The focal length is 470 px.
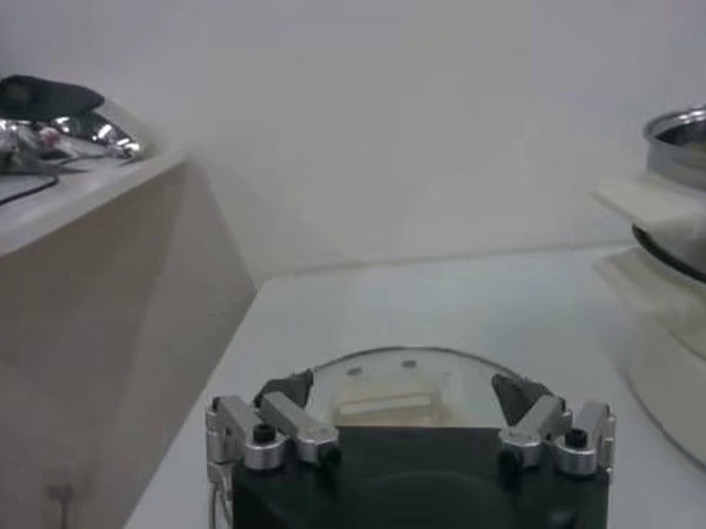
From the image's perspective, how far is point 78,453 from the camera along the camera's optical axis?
92.9 cm

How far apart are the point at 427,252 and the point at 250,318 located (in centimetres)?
26.4

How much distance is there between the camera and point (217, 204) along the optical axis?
692 mm

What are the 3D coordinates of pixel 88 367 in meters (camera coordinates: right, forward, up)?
(-0.450, 0.837, -0.175)

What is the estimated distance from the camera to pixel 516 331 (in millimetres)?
496

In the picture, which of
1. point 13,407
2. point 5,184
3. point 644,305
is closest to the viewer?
point 644,305

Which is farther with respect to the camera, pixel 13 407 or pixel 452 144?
pixel 13 407

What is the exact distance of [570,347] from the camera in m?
0.46

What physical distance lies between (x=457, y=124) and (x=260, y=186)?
28.2cm

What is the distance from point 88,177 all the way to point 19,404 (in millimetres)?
582

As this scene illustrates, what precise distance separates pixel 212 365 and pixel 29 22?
21.06 inches

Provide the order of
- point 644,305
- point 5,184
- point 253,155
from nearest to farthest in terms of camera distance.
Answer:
1. point 644,305
2. point 5,184
3. point 253,155

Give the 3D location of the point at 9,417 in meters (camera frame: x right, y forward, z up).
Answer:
(-0.624, 0.904, -0.279)

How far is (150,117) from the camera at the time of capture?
2.128 ft

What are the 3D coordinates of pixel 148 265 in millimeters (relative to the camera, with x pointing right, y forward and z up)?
(-309, 743, -1)

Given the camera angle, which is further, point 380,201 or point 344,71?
point 380,201

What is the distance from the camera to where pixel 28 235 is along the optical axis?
0.40 meters

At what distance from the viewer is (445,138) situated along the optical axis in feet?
2.04

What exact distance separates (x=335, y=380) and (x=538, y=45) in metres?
0.46

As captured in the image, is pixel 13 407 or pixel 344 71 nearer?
pixel 344 71

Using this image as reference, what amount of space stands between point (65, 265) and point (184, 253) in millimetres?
192

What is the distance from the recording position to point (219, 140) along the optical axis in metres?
0.65

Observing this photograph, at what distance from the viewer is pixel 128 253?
73.8 cm
